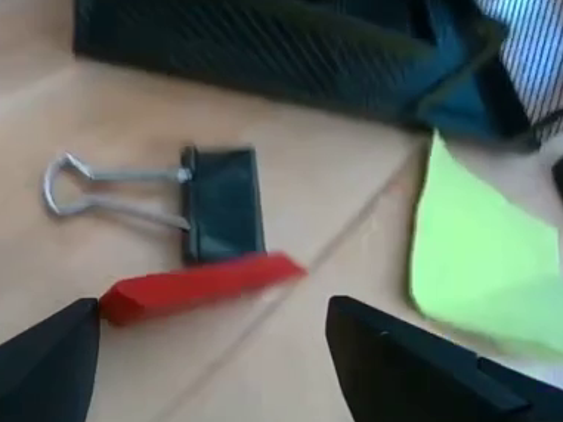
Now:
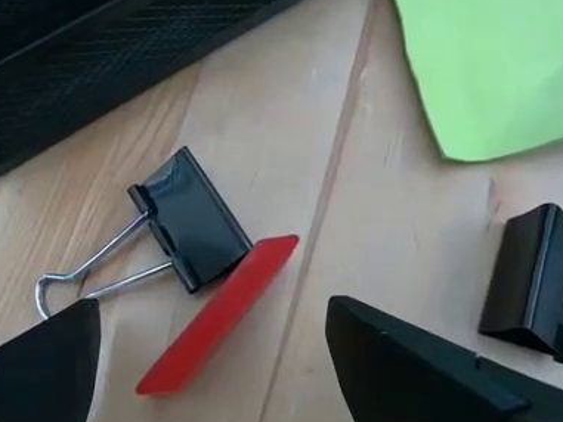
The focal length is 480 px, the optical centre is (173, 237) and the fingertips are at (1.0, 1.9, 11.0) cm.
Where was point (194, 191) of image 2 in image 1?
[239, 185]
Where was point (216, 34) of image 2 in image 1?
[307, 90]
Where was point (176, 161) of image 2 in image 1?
[235, 155]
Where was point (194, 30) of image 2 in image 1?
[300, 75]
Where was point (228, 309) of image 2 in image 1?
[213, 287]
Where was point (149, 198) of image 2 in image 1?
[198, 165]
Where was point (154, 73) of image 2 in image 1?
[250, 81]
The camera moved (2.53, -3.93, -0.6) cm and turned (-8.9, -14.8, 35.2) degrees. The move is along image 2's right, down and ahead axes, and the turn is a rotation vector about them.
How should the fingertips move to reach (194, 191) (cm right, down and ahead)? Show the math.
Match in image 1: (239, 185)
Lens distortion: small
Without the rotation = (239, 185) rotated by (8.9, 14.8, -35.2) degrees = (298, 35)
Disparity in y = 35 - 191 = -156 px
Pixels from centre = 35 - 237 = -202 px
Depth = (focal length · move down - pixels from centre · move ahead) / disparity = (480 · (-3.93) - (-202) · (-0.6)) / (-156) = (-1886.4 - 121.2) / (-156) = -2007.6 / (-156) = 12.9 cm
Right of the camera = (x - centre x) · depth / focal length = (194 - 173) · 12.9 / 480 = 0.6 cm
Down from the camera = (y - centre y) · depth / focal length = (191 - 237) · 12.9 / 480 = -1.2 cm
From the fingertips = (right, down, depth) - fingertips = (0.6, -1.2, 12.9) - (1.0, 1.9, 11.0) = (-0.4, -3.1, 1.9) cm
If I closed now, would that point be between the fingertips? no
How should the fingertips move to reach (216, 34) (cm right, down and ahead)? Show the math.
Match in image 1: (307, 90)
Lens distortion: small
Without the rotation = (307, 90) rotated by (8.9, 14.8, -35.2) degrees = (303, -111)
Disparity in y = -111 - 34 = -145 px
Pixels from centre = -111 - 237 = -348 px
Depth = (focal length · move down - pixels from centre · move ahead) / disparity = (480 · (-3.93) - (-348) · (-0.6)) / (-145) = (-1886.4 - 208.8) / (-145) = -2095.2 / (-145) = 14.4 cm
Right of the camera = (x - centre x) · depth / focal length = (216 - 173) · 14.4 / 480 = 1.3 cm
Down from the camera = (y - centre y) · depth / focal length = (34 - 237) · 14.4 / 480 = -6.1 cm
From the fingertips = (right, down, depth) - fingertips = (1.3, -6.1, 14.4) - (1.0, 1.9, 11.0) = (0.3, -8.0, 3.4) cm
If I closed now, would that point be between the fingertips? no
